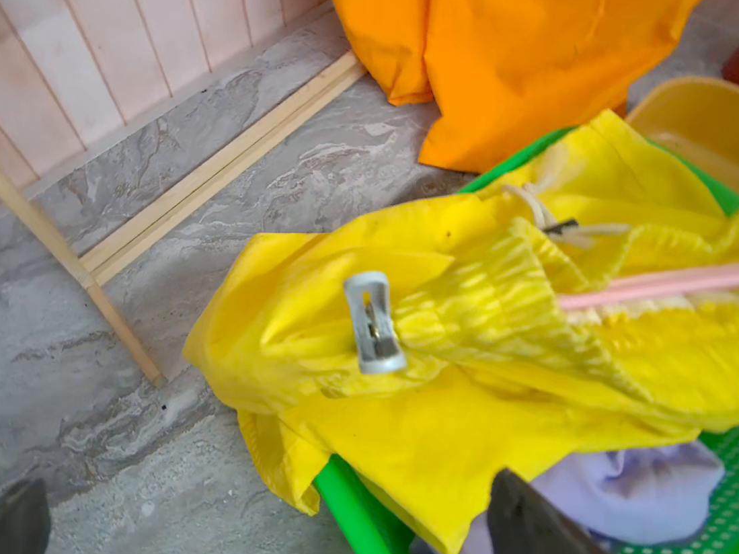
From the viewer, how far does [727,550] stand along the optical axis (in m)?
0.312

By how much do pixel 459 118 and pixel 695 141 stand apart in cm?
24.5

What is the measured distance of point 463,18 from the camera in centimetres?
52.0

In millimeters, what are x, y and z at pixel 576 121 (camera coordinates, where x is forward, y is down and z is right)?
(520, -154, 206)

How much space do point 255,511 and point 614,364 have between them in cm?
27.2

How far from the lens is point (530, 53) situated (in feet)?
1.729

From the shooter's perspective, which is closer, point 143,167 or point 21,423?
point 21,423

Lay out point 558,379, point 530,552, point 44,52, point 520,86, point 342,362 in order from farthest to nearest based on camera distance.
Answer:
point 520,86, point 44,52, point 558,379, point 342,362, point 530,552

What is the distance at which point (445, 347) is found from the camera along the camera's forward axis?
0.744 ft

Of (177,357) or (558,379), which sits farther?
(177,357)

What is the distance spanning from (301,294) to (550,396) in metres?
0.151

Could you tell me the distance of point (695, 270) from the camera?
258mm

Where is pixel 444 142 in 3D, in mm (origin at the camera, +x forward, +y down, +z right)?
(514, -138, 76)

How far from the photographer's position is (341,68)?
537 mm

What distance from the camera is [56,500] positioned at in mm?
344

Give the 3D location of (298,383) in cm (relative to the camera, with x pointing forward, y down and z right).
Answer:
(24.4, 5.3, -3.9)

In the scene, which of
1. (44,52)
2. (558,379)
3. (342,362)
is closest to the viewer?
(342,362)

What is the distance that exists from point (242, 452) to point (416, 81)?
1.377ft

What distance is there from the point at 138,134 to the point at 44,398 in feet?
1.028

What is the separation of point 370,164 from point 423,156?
58mm

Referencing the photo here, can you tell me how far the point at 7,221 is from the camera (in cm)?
45.2

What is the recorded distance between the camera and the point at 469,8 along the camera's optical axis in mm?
516

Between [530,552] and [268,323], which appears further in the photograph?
[268,323]
